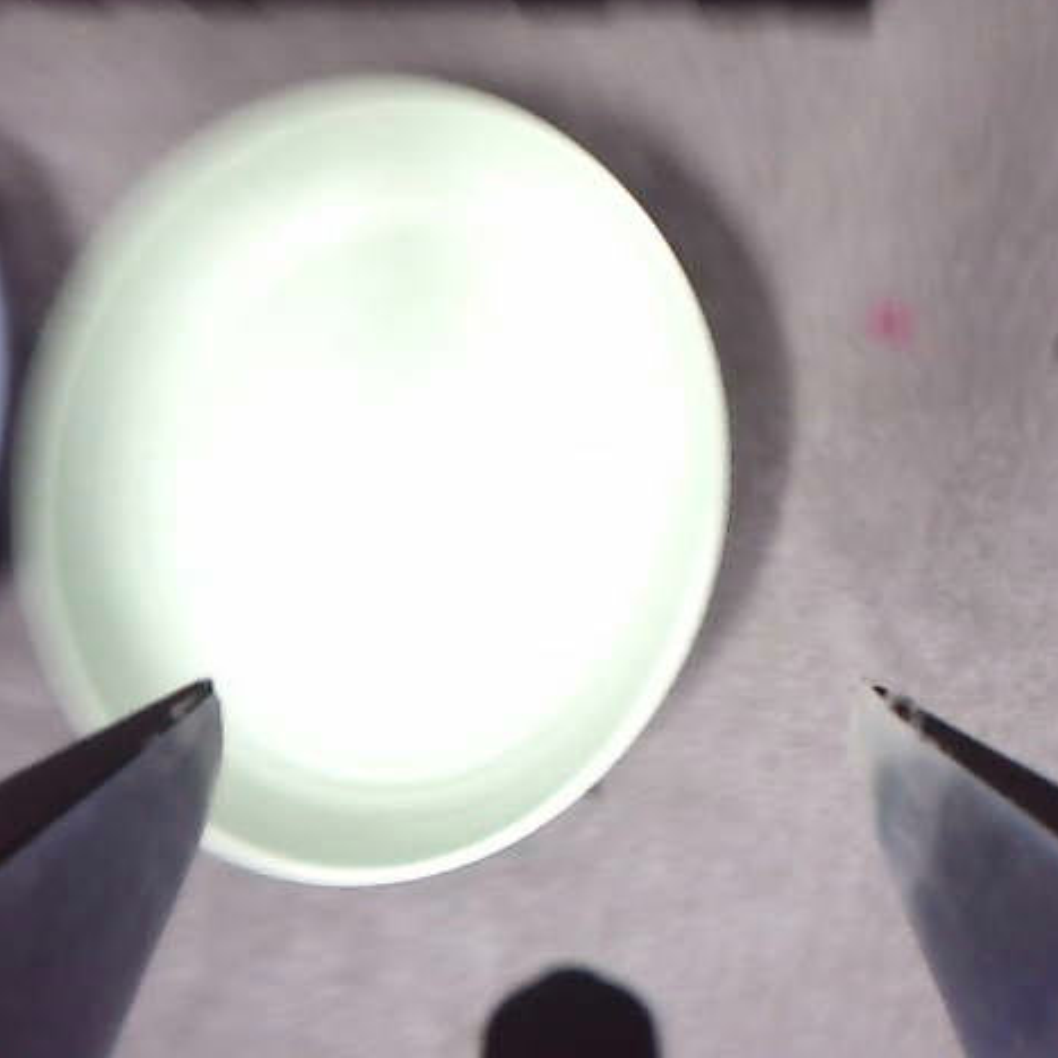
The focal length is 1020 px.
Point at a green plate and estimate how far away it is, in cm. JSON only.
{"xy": [370, 472], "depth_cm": 28.4}
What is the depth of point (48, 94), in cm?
33.7
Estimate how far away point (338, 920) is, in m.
0.281
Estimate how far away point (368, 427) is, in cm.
28.5
